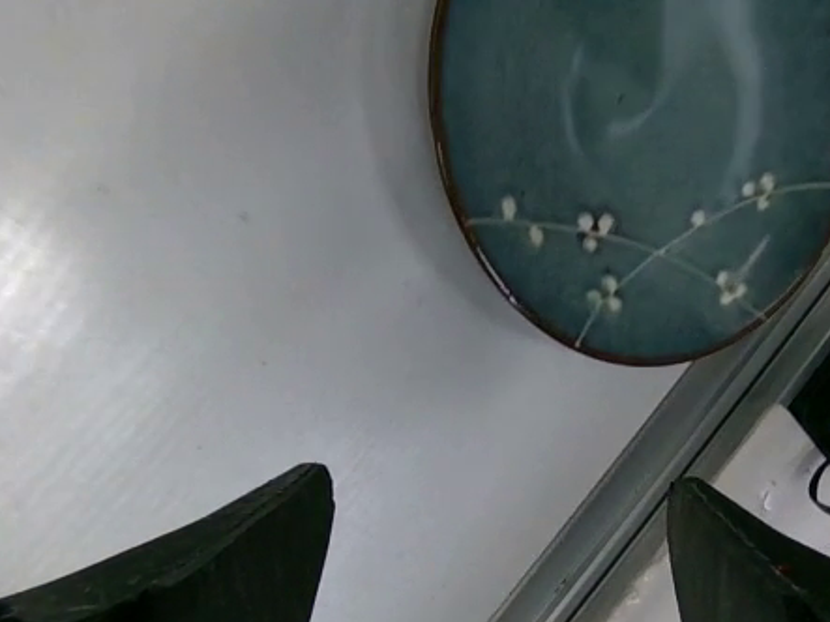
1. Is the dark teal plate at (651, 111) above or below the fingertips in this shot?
Above.
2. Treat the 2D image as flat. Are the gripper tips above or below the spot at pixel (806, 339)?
Below.
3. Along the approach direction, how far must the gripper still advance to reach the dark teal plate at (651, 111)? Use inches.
8.1in forward.
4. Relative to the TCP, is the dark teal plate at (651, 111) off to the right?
Yes
